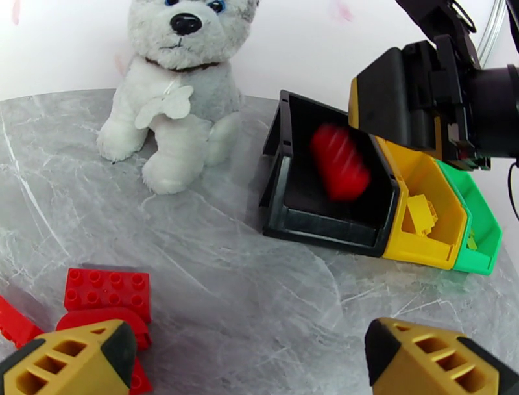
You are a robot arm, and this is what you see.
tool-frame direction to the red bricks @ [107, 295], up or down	Down.
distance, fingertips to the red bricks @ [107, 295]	12.1 centimeters.
